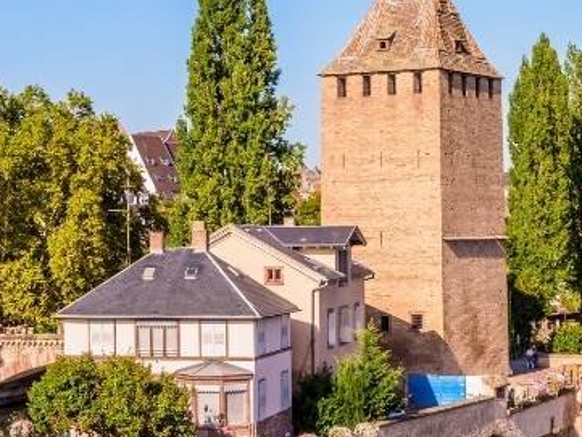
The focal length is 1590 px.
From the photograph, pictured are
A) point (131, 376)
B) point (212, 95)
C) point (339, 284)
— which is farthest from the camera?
point (212, 95)

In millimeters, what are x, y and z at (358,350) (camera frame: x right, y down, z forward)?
(2512, 4915, 58932)

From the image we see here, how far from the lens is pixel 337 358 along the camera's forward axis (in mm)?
57750

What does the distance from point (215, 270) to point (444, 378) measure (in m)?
11.2

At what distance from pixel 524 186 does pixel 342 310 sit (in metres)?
21.5

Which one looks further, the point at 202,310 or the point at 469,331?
the point at 469,331

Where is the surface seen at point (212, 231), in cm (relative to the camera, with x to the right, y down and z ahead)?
(-350, 58, 7102)

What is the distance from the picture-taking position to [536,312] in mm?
76139

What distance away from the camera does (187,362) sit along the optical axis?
5083 cm

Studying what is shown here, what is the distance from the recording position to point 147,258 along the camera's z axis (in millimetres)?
54467

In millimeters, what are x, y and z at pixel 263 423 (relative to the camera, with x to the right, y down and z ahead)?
(-886, 6561, 50808)

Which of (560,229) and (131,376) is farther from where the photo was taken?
(560,229)

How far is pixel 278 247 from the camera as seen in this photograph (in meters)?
57.0

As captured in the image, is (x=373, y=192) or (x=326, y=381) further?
(x=373, y=192)

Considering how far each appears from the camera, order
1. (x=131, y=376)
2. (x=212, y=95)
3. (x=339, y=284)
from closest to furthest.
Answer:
(x=131, y=376)
(x=339, y=284)
(x=212, y=95)

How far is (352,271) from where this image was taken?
6027cm

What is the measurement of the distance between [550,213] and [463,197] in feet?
43.3

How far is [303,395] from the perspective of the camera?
54.0 m

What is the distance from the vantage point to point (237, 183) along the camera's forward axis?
72578mm

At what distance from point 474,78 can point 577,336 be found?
13577 millimetres

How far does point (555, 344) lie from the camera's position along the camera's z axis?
71.8 m

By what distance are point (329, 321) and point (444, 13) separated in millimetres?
15500

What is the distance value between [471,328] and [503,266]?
3844 mm
